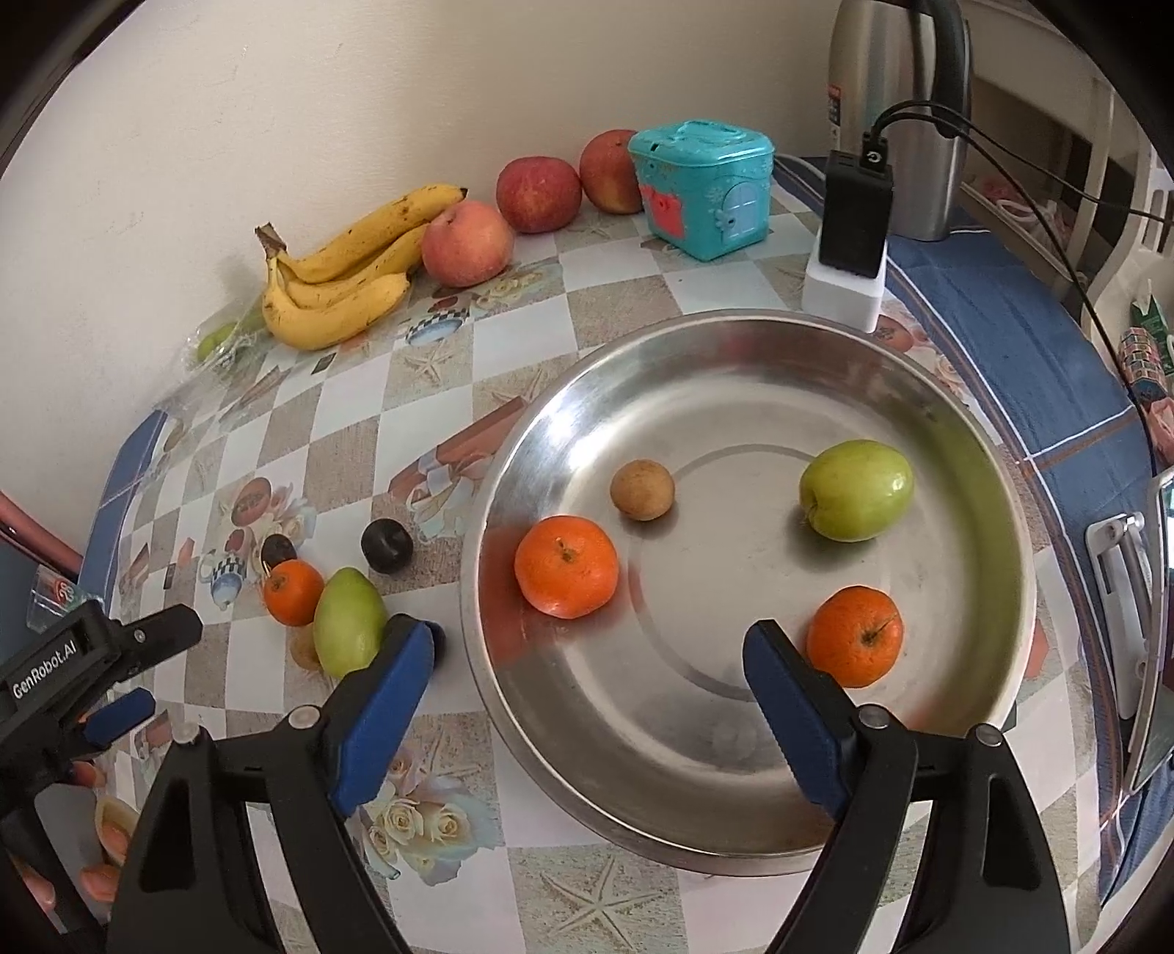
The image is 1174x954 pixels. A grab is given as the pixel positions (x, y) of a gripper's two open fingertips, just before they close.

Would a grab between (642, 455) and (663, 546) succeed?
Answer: Yes

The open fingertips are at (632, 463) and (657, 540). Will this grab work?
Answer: Yes

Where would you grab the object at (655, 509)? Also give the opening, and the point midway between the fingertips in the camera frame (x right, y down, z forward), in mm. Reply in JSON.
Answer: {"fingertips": [[603, 495], [688, 500]], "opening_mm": 38, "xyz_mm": [26, -3, 195]}

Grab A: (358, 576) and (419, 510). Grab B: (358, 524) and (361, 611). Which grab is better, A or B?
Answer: A

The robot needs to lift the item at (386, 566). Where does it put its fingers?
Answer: [[371, 592], [420, 511]]

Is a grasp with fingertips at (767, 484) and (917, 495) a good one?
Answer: Yes

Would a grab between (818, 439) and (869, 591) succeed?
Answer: Yes

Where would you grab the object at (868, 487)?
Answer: [[819, 451], [880, 569]]

